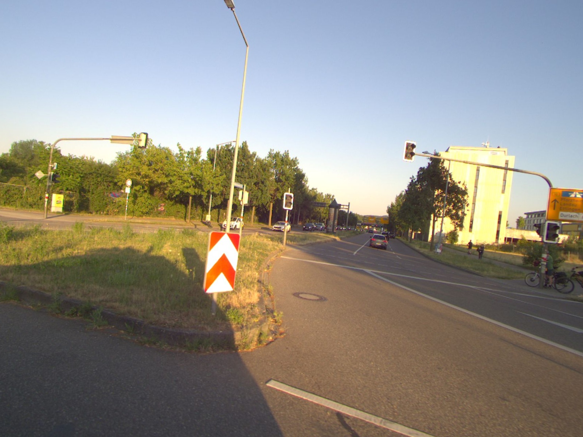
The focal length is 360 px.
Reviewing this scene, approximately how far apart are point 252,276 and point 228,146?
4046 centimetres

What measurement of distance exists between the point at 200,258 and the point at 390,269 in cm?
1075

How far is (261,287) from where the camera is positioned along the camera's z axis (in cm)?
737

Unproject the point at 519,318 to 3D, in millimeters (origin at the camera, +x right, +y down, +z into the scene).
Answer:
(5466, 2314, 8792)

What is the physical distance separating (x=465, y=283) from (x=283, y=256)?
787cm

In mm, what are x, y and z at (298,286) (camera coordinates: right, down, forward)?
(174, 1631, 8918)

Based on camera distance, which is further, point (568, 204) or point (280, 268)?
point (568, 204)

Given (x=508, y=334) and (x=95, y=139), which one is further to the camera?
(x=95, y=139)

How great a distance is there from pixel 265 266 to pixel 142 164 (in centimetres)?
3021

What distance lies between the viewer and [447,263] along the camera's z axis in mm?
26847

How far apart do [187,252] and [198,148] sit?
28.9 meters

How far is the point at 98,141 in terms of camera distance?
76.5 feet

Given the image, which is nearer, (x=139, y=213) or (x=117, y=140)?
(x=117, y=140)

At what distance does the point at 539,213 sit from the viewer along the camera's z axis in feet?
58.5

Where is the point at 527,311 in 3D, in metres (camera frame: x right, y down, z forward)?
(6.53, 2.48, 10.13)

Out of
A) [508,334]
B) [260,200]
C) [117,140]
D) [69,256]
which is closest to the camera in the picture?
[508,334]

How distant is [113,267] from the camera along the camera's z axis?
23.5ft

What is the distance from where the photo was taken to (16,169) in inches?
2857

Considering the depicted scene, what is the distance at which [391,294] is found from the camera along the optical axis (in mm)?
9632

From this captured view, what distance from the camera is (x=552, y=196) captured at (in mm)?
17380

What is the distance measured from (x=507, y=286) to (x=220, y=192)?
3573 cm

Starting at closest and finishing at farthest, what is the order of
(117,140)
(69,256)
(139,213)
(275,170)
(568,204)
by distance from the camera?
(69,256), (568,204), (117,140), (139,213), (275,170)

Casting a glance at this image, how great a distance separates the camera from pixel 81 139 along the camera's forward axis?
2358cm
